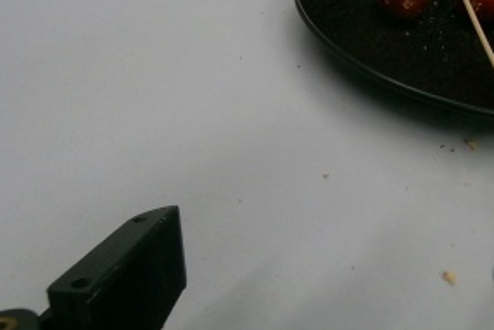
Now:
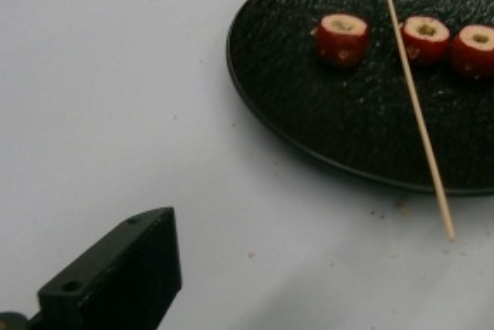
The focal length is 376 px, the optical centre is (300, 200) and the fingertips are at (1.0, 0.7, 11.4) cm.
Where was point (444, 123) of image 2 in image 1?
out of view
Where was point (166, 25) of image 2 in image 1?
out of view
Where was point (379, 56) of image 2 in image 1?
[437, 12]
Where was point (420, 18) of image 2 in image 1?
out of view
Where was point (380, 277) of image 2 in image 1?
[456, 201]
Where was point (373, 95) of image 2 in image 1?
[436, 45]
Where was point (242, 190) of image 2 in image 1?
[312, 121]
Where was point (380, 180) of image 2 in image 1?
[458, 105]
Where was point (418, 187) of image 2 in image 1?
out of view
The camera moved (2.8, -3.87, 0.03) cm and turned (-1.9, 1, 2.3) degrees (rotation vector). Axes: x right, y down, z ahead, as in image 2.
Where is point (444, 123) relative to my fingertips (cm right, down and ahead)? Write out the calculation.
In image 1: out of view, so can't triangulate
Depth by eye ≈ 19.2 cm
Right of the camera = (x - centre x) * depth / focal length = (444 - 300) * 19.2 / 376 = 7.4 cm
Down from the camera = (y - centre y) * depth / focal length = (123 - 200) * 19.2 / 376 = -3.9 cm
From the fingertips = (right, down, depth) - fingertips = (7.4, -3.9, 19.2) - (1.0, 0.7, 11.4) = (6.4, -4.6, 7.8) cm
Would closing now pinch that exact spot? no
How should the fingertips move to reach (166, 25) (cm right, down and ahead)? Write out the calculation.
In image 1: out of view, so can't triangulate
Depth by eye ≈ 25.0 cm
Right of the camera ≈ -9.0 cm
Down from the camera ≈ -11.8 cm
From the fingertips = (right, down, depth) - fingertips = (-9.0, -11.8, 25.0) - (1.0, 0.7, 11.4) = (-10.0, -12.5, 13.6) cm
Would closing now pinch that exact spot? no
